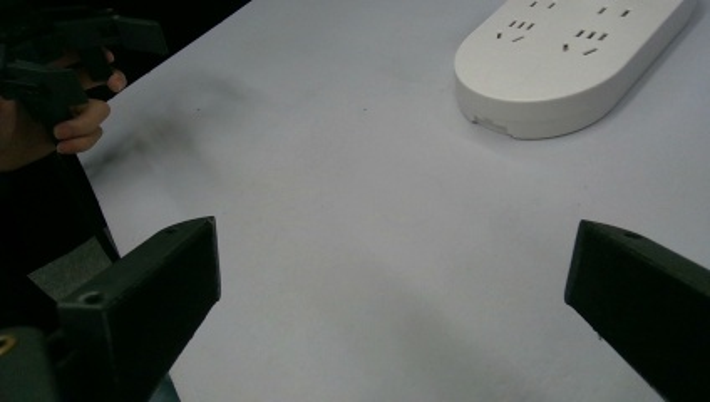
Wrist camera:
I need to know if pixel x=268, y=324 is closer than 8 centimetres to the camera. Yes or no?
no
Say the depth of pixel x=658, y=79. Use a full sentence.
Pixel x=658, y=79 is at a depth of 21.0 centimetres.
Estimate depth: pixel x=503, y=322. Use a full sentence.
In camera coordinates, pixel x=503, y=322 has a depth of 16.2 centimetres.
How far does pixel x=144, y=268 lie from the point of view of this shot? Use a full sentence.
Measured from the camera, pixel x=144, y=268 is 6.7 centimetres away.
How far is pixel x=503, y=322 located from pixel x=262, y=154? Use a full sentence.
The estimated distance from pixel x=262, y=154 to pixel x=503, y=322 is 22.0 centimetres.
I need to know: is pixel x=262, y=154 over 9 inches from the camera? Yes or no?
yes
